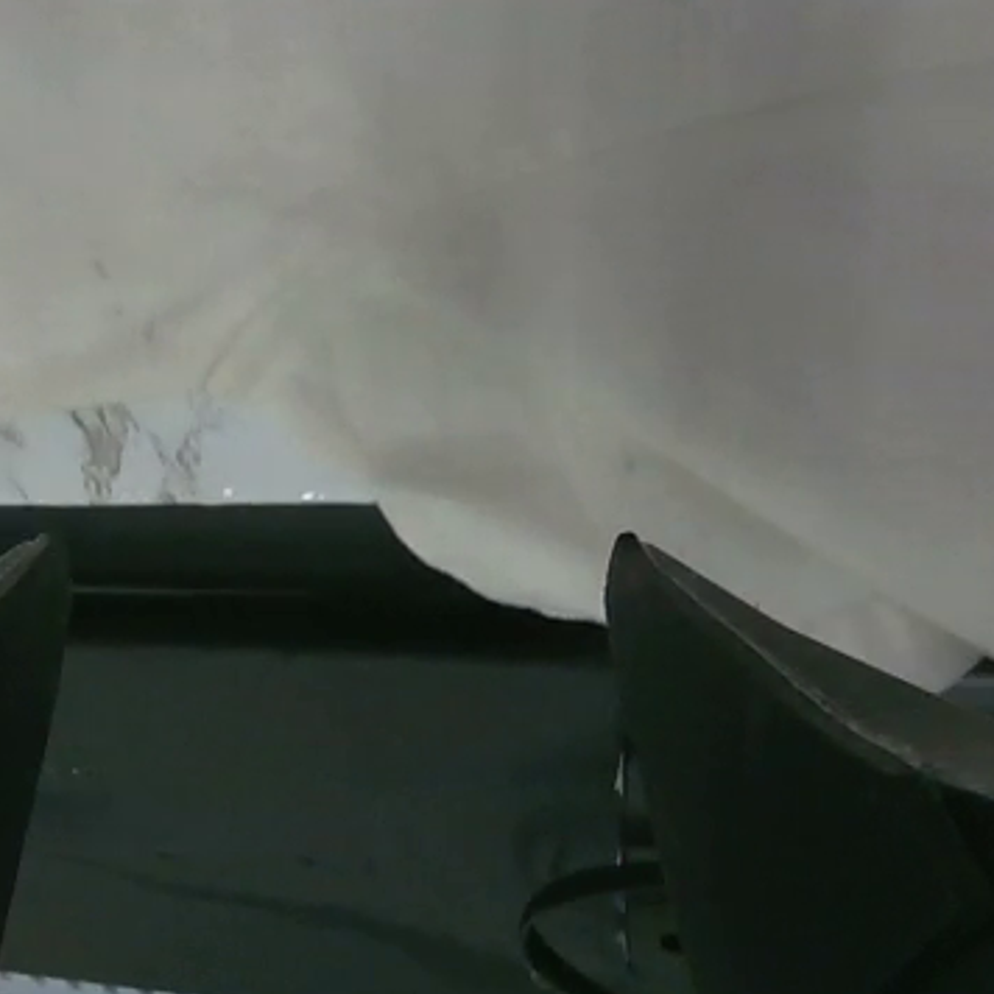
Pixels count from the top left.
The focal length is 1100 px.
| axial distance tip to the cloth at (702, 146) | 2.2 inches |
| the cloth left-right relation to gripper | Right |
